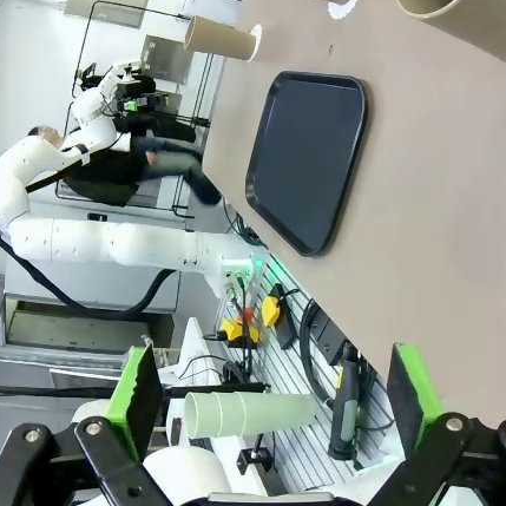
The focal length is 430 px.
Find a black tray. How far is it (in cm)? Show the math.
Position in the image: (311, 127)
Endpoints: (283, 235), (326, 76)
Size in the image = sqrt((326 - 283)^2 + (235 - 76)^2) = 165 px
Actual size: about 26.5 cm
Distance from the camera = focal length * actual size / size in the image = 430 * 26.5 / 165 = 69.1 cm
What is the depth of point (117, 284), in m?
4.086
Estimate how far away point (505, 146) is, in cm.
33.7
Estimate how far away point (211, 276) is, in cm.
111.9
